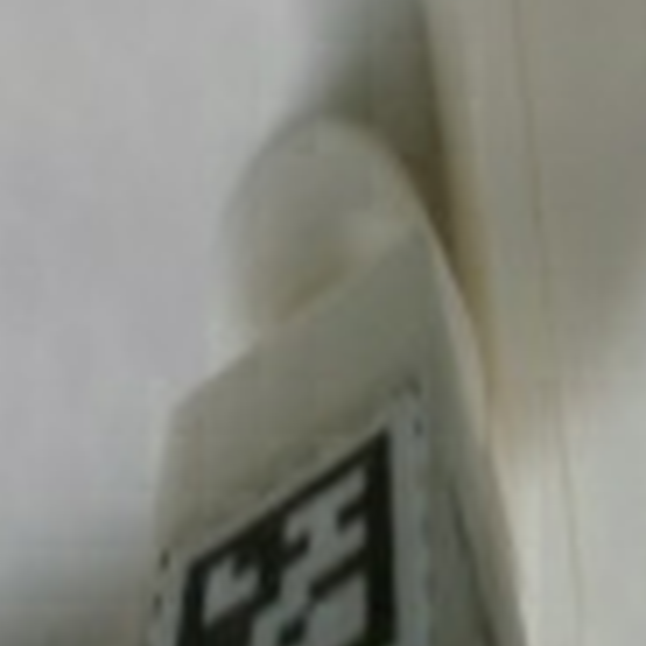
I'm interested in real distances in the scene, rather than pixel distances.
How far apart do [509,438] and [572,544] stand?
13 millimetres

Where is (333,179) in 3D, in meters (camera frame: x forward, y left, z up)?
(0.146, -0.001, 0.011)

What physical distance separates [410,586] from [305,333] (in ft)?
0.123

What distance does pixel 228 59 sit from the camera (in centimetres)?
15.0

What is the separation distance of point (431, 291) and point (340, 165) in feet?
0.123

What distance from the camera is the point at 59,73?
14.7 centimetres

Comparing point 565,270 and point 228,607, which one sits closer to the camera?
point 228,607

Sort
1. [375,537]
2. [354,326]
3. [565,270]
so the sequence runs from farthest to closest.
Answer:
[565,270], [354,326], [375,537]

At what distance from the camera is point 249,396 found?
0.385 ft

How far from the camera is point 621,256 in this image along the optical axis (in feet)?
0.447

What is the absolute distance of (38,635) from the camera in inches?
6.37

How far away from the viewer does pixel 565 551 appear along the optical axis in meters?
0.143

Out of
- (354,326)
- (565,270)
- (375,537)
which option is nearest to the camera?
(375,537)

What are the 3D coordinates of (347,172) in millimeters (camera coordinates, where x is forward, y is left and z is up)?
(147, -3, 11)

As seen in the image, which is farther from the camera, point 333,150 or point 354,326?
point 333,150

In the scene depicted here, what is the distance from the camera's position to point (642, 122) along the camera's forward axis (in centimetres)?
13.3

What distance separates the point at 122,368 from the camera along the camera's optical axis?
0.511 ft

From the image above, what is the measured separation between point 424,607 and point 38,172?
84 millimetres

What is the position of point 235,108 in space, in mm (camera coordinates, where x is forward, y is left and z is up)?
(151, 12, 16)

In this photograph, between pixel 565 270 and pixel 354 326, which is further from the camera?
pixel 565 270

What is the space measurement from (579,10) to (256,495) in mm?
53

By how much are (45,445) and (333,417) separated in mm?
65

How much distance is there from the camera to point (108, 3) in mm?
146
